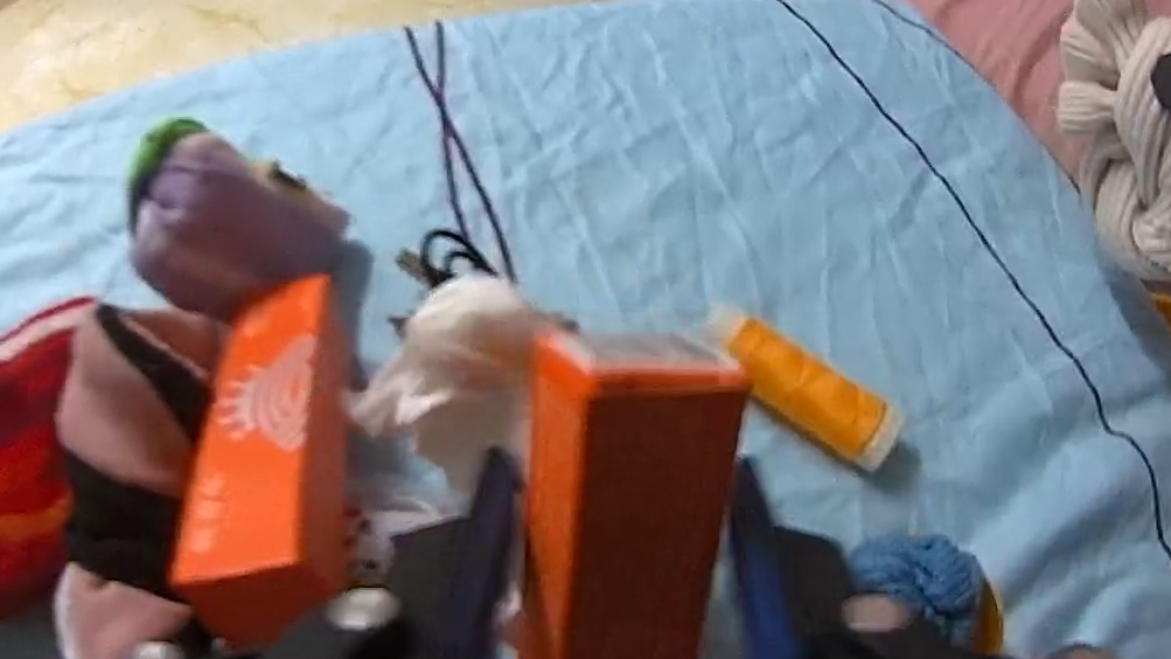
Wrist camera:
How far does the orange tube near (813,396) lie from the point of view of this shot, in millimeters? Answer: About 175 mm.
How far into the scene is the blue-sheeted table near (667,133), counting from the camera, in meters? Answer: About 0.244 m.
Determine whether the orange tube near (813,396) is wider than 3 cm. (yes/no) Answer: no
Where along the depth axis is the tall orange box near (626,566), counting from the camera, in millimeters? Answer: Around 95 mm.
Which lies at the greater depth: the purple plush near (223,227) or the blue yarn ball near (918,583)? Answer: It would be the purple plush.
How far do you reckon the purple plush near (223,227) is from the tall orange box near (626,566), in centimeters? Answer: That's roughly 12.5 cm.
